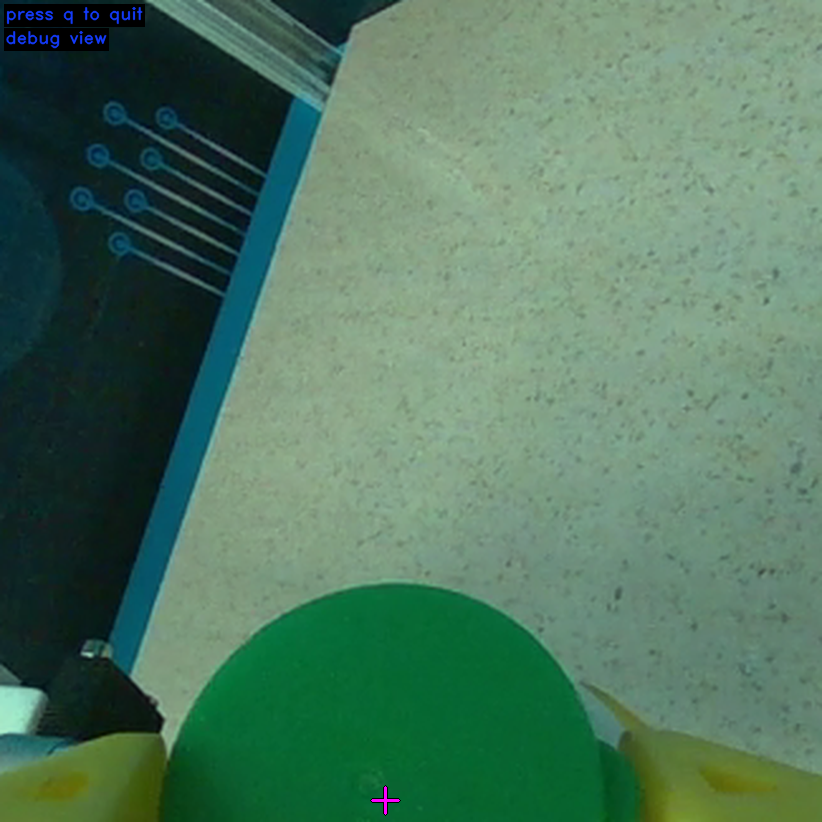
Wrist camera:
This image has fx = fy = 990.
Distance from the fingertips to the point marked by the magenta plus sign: 1.3 centimetres.
